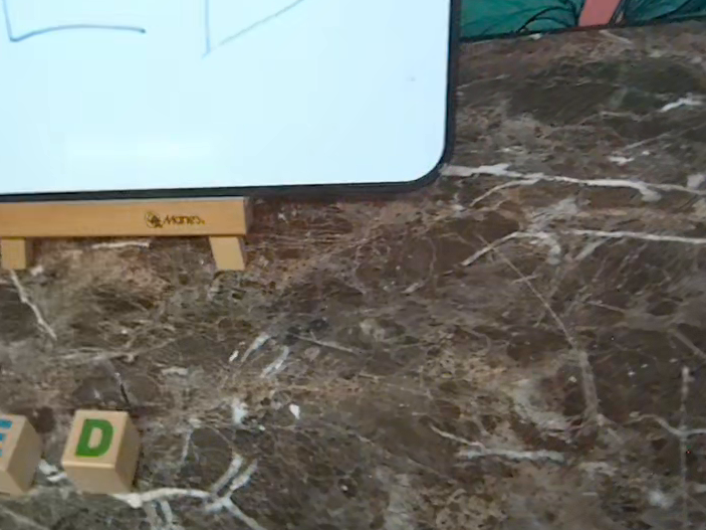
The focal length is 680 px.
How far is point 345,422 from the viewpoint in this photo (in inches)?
14.56

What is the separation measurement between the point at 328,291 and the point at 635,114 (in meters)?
0.251

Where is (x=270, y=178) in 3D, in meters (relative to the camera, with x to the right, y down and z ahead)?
(-0.052, -0.048, 0.402)

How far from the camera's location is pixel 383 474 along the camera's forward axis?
351mm

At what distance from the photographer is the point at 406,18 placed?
373 mm

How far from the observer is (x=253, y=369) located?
39.0 centimetres

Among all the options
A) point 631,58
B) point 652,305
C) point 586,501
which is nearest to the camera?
point 586,501

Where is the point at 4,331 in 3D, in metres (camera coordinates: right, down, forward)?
(-0.231, 0.042, 0.409)

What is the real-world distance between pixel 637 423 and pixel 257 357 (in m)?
0.194

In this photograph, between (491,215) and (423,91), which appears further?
(491,215)

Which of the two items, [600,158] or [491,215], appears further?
[600,158]

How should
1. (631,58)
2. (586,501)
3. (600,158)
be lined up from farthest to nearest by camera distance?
(631,58) → (600,158) → (586,501)

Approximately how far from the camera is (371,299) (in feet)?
1.385

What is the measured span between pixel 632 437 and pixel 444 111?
0.179 metres

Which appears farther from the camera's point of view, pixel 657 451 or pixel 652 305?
pixel 652 305

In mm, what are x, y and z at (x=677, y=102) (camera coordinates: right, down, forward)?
(213, -105, 527)

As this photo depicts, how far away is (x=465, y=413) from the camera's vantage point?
1.227 feet

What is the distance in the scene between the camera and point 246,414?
371 mm

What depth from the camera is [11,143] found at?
0.391 meters

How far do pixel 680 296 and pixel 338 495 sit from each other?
0.715 feet

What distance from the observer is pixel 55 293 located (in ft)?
1.411

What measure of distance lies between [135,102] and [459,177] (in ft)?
0.738

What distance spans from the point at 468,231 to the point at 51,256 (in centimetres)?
28.4
